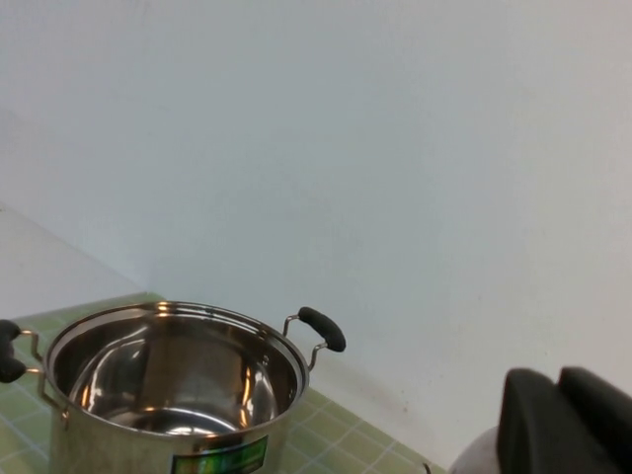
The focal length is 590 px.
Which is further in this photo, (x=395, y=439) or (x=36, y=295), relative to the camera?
(x=36, y=295)

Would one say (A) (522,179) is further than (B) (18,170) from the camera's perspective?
No

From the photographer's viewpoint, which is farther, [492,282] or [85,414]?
[492,282]

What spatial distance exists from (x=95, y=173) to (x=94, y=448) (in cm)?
66.0

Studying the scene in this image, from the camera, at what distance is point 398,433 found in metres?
0.721

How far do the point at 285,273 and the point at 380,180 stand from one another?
19.7cm

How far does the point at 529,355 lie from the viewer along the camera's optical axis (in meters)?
0.606

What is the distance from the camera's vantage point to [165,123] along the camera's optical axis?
0.892 metres

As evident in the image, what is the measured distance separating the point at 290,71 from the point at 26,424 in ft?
1.620

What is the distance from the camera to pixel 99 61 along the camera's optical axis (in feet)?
3.143

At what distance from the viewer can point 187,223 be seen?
2.962 ft

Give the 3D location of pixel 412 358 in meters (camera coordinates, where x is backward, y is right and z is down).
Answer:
(-0.693, 0.118, 0.124)

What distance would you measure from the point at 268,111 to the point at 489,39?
295 millimetres

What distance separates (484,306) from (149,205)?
56.2 centimetres

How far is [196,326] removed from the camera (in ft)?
2.115

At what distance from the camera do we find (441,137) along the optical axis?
622 mm

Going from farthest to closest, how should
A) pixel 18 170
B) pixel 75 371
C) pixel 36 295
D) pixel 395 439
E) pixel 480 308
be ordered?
pixel 18 170, pixel 36 295, pixel 395 439, pixel 480 308, pixel 75 371

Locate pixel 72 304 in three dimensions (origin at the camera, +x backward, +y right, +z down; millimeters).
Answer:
(-883, -352, 77)

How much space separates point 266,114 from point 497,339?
1.302 ft

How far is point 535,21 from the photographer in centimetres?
54.9

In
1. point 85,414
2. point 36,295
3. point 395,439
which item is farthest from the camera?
point 36,295

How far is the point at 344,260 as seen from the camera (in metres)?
0.728

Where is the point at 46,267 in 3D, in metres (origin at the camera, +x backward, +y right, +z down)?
(-0.989, -0.437, 0.023)
